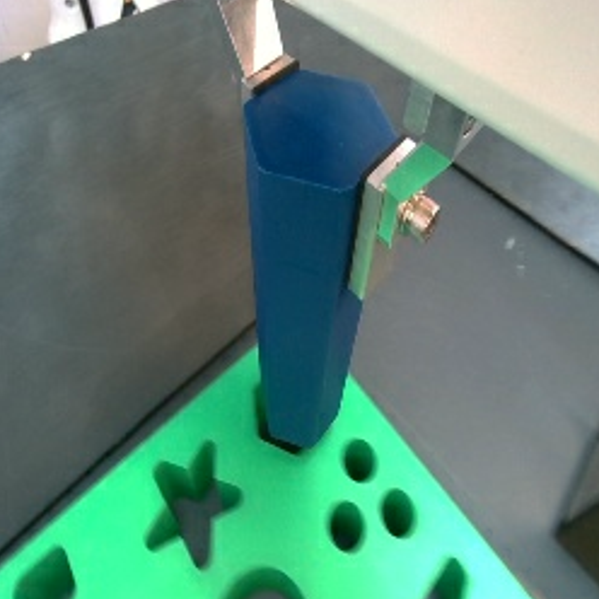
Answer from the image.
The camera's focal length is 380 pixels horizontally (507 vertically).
Prompt: What depth would a depth sensor at the camera report for point (315, 293)? Reply in plain English.
Response: 5.3 in, roughly.

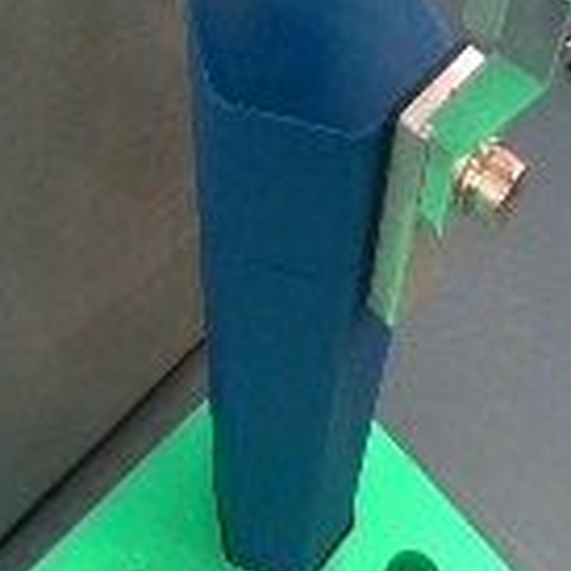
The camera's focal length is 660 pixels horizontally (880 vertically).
Prompt: What depth would a depth sensor at the camera report for point (135, 47)? Reply in plain English.
Response: 12.0 in, roughly.

